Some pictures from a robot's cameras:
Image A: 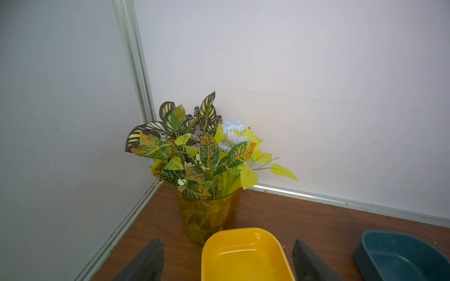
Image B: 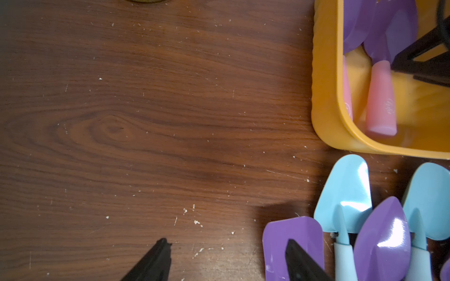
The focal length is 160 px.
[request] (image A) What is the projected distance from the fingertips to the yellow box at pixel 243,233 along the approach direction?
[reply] Approx. 17.5 cm.
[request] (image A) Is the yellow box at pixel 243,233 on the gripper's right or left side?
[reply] Right.
